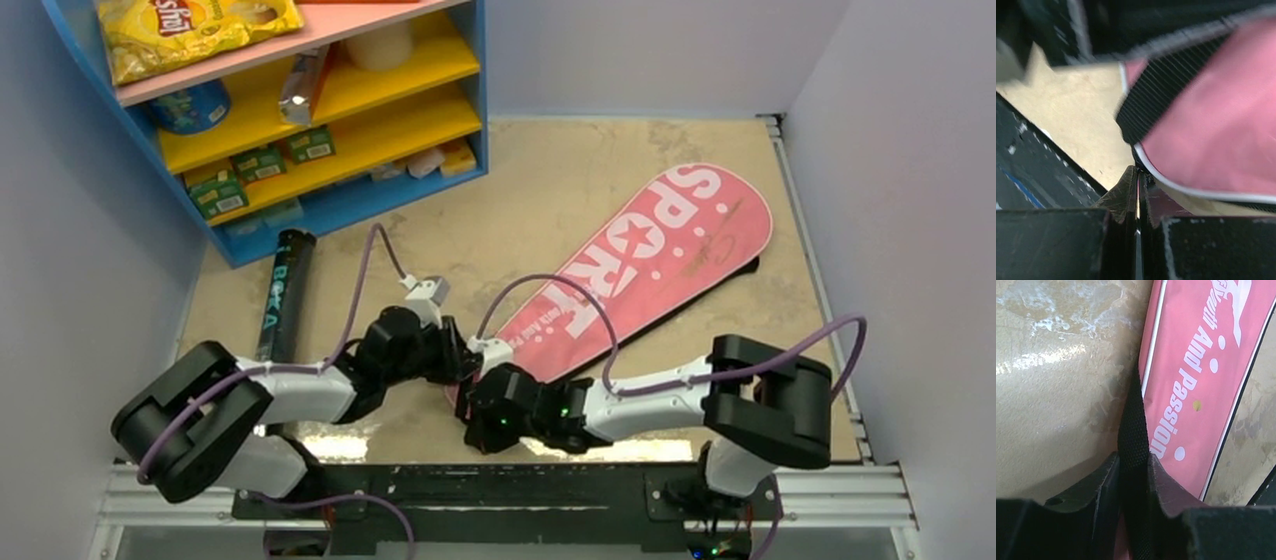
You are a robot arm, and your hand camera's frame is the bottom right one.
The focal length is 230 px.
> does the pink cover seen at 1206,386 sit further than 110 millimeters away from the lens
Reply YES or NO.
YES.
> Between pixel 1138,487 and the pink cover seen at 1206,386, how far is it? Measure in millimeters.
Approx. 123 millimeters.
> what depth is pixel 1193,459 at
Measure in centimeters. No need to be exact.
Approx. 21 centimeters.
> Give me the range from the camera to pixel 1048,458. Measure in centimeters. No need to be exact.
Approx. 14 centimeters.
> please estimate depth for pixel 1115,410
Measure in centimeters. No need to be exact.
Approx. 17 centimeters.
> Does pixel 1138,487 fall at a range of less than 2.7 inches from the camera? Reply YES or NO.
NO.
